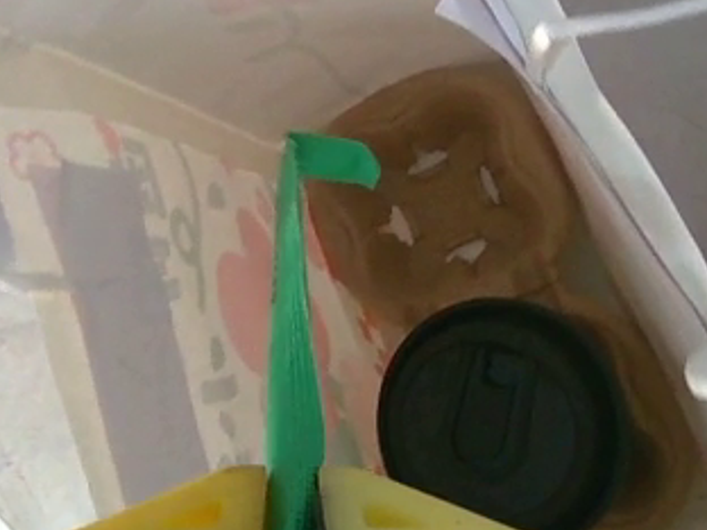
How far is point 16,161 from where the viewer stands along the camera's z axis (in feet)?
0.692

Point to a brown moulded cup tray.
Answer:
[436, 198]

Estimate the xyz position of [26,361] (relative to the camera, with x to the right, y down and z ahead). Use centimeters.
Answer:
(-18.4, 5.4, 49.5)

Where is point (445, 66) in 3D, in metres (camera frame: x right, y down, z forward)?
(0.041, -0.089, 0.399)

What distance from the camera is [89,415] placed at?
201mm

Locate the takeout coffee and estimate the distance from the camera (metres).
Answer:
(501, 413), 0.315 metres

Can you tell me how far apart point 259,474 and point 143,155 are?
0.622ft

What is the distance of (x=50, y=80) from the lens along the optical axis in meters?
0.231

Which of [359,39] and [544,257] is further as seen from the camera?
[544,257]

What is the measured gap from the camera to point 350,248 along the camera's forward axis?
41.3 centimetres

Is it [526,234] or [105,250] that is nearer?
[105,250]

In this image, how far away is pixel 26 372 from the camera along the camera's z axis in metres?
0.494

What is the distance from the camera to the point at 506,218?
428 millimetres

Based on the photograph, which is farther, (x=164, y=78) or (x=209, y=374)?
(x=164, y=78)

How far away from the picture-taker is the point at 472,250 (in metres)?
0.434

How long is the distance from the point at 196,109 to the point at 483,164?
0.167 meters

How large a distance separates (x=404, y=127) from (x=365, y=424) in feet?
0.448

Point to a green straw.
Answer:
[291,356]

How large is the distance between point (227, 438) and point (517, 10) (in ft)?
0.461

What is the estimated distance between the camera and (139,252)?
0.239 meters
